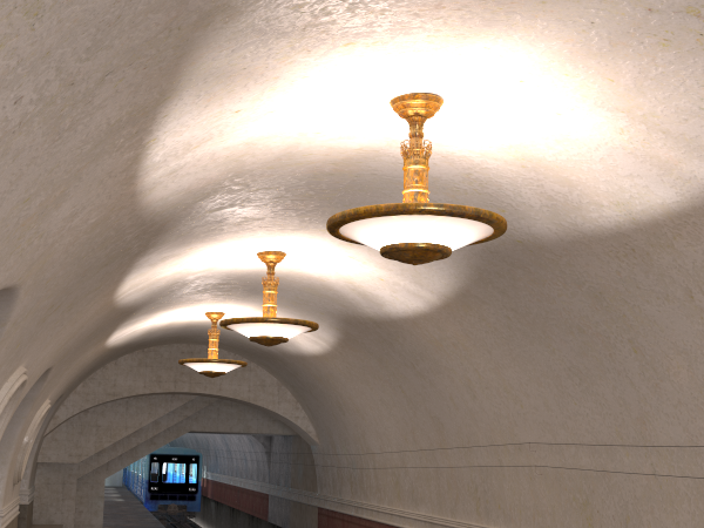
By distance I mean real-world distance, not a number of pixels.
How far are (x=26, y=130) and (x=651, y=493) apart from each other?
6.67 meters

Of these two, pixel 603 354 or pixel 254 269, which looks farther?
pixel 254 269

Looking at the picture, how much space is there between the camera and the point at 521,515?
1121 cm

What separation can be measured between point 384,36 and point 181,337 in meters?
14.1

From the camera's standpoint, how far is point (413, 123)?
598cm

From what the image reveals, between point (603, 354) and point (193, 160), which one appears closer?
point (193, 160)

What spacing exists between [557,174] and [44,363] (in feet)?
18.8

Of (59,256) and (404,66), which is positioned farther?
(59,256)

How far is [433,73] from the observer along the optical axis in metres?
5.60

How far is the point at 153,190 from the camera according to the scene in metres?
6.36

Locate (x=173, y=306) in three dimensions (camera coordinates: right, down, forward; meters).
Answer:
(-2.41, 0.58, 13.88)

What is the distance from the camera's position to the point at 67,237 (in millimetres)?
5813

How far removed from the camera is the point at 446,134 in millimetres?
6615

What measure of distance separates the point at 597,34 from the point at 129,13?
2533 mm

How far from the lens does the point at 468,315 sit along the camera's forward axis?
33.7ft

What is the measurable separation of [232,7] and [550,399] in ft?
22.3

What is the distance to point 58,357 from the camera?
11.2 m

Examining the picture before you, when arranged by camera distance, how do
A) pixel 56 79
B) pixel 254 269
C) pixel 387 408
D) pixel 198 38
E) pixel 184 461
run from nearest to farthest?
pixel 56 79 < pixel 198 38 < pixel 254 269 < pixel 387 408 < pixel 184 461

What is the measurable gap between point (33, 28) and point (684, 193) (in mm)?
4440

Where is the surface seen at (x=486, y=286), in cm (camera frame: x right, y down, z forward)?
(119, 20, 938)

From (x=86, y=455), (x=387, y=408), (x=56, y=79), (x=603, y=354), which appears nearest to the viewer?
(x=56, y=79)

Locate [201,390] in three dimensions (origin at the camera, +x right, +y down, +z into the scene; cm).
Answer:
(-288, 241, 1968)

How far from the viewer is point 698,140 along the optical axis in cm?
570
